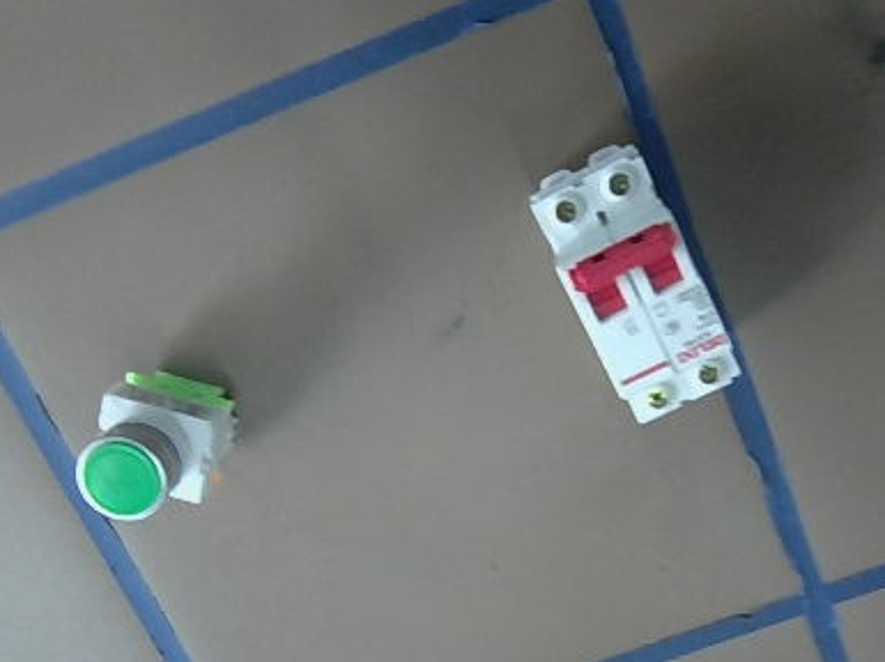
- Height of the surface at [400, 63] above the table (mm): 0
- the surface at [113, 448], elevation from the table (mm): 59
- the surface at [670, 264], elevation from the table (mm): 66
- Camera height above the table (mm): 366
